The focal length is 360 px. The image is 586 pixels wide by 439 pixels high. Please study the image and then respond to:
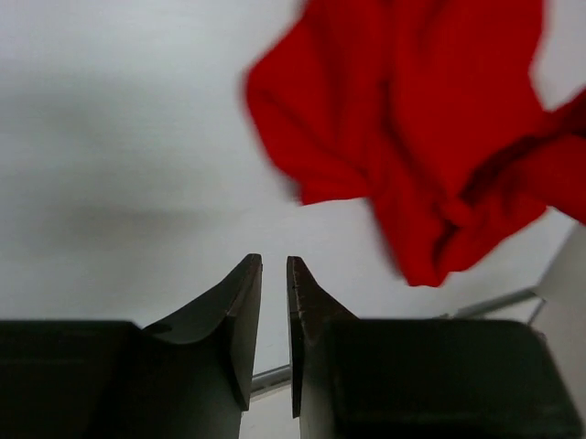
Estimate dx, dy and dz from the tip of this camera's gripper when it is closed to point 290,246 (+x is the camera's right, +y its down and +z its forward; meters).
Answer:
(0.009, 0.002, 0.133)

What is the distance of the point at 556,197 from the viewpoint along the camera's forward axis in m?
0.285

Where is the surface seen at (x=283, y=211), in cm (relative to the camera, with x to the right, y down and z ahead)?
(-0.2, -0.8, 26.1)

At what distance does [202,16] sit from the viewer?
0.570 feet

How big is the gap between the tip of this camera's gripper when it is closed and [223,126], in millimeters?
97

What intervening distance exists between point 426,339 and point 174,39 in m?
0.185

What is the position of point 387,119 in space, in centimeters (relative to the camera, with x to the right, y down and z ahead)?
(7.4, -7.6, 26.1)

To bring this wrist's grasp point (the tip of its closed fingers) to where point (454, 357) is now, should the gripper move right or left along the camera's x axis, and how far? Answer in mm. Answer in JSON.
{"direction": "right", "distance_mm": 20}

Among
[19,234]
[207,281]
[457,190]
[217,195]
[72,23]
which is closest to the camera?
[72,23]

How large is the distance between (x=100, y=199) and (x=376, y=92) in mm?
188

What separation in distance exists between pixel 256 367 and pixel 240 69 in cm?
26.8

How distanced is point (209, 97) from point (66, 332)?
0.181m

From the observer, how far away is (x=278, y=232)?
26.9 centimetres

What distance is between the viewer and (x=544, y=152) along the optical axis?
295mm

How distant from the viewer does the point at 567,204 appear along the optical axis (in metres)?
0.281

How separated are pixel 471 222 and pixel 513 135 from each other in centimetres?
8.7

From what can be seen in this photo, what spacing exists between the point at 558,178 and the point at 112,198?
0.323 m

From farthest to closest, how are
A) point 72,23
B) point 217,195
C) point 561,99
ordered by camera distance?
point 561,99 > point 217,195 > point 72,23

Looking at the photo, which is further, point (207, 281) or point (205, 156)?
point (207, 281)

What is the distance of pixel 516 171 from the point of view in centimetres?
30.5

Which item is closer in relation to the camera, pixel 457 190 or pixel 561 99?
pixel 457 190

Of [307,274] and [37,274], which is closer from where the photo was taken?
[307,274]

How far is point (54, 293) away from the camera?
209 millimetres

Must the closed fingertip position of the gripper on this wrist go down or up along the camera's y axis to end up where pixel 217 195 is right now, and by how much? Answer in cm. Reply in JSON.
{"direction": "up", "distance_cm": 3.4}

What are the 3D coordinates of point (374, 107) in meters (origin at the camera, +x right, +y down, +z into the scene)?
(0.061, -0.081, 0.250)

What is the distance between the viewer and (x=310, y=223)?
0.919 ft

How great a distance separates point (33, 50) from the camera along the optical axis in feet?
0.493
